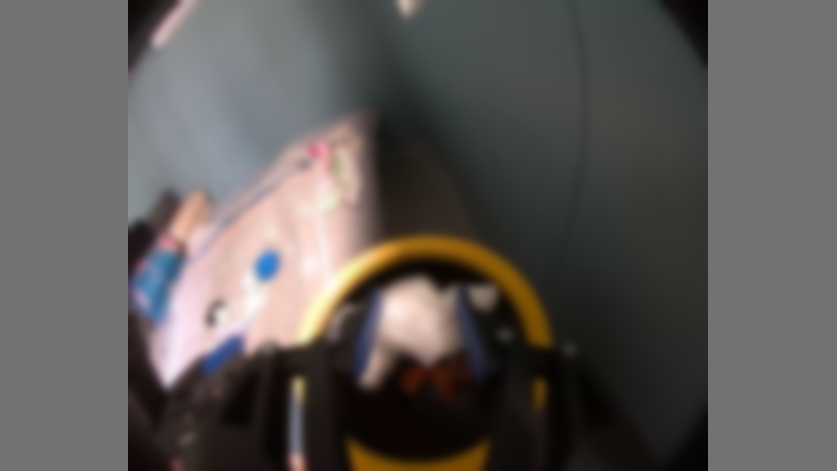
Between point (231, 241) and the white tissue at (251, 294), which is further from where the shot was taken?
Point (231, 241)

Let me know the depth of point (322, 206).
20.9 in

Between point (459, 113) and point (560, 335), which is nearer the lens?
Point (560, 335)

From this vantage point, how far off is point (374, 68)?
46.4 in

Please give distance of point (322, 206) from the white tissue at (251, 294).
11.6 in

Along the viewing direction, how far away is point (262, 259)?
17.2 in

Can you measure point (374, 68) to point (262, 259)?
55.2 in

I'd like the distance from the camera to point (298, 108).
49.1 in

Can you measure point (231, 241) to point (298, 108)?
44.5 in

